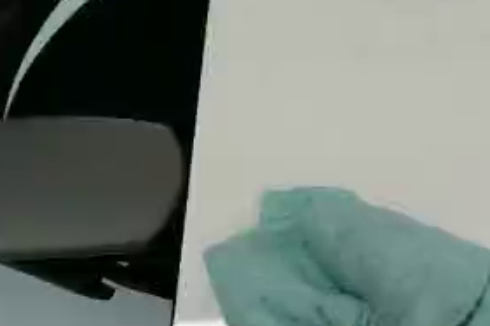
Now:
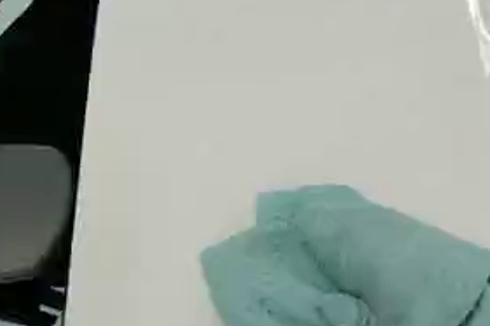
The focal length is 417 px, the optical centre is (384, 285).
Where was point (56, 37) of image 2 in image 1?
[134, 16]
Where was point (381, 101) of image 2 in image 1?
[489, 106]
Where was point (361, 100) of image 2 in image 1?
[470, 103]
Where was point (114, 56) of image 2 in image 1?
[225, 40]
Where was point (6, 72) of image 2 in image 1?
[83, 46]
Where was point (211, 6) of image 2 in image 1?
out of view
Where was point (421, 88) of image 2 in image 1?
out of view
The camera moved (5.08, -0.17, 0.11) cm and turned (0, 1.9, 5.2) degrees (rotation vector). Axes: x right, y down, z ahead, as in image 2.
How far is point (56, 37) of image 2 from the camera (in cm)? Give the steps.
In image 1: (134, 16)
Lens distortion: too large to triangulate
Estimated depth ≈ 57.5 cm
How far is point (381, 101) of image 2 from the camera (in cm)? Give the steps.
In image 1: (489, 106)
Lens distortion: small
Corrected for the turn = (489, 106) rotated by (0, -1.9, -5.2) degrees = (458, 99)
Shift in x = 458 - 381 = 77 px
Pixels from centre = 458 - 384 = 74 px
Depth = (focal length · move right - pixels from centre · move ahead) / shift = (417 · 5.08 - 74 · 0.11) / 77 = (2118.36 - 8.14) / 77 = 2110.22 / 77 = 27.4 cm
